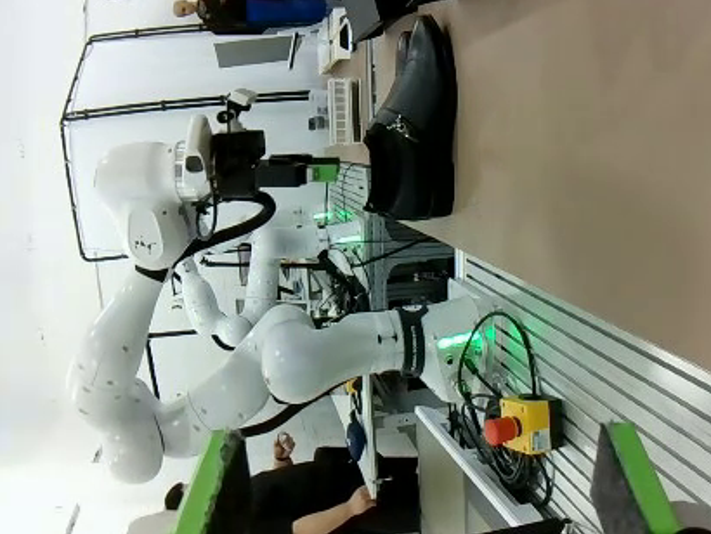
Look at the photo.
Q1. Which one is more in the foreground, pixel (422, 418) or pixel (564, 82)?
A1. pixel (564, 82)

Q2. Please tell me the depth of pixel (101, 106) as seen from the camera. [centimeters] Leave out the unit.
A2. 432

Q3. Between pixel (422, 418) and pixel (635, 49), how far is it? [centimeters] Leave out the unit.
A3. 106

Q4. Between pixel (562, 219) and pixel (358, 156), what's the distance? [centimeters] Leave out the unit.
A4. 175

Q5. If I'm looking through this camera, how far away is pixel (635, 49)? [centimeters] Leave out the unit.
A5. 40

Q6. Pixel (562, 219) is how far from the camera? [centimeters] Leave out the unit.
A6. 54

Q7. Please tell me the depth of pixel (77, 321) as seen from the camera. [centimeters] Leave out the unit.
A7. 492

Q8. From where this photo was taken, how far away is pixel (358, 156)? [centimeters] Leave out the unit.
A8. 225

